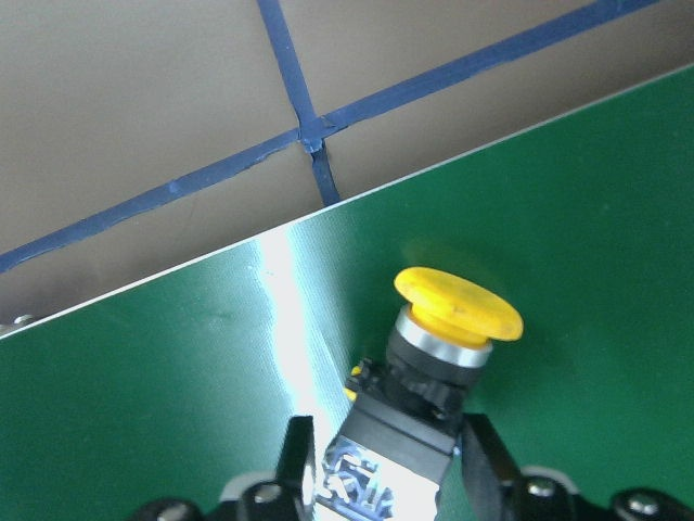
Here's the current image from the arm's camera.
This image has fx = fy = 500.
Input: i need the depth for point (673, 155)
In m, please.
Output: 0.148 m.
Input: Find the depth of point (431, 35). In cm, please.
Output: 22.5 cm.
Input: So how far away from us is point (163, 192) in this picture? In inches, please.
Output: 10.2 in.
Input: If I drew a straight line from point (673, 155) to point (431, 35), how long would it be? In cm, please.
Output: 12.0 cm.
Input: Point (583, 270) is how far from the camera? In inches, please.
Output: 6.1 in.
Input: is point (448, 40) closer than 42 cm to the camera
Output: Yes.
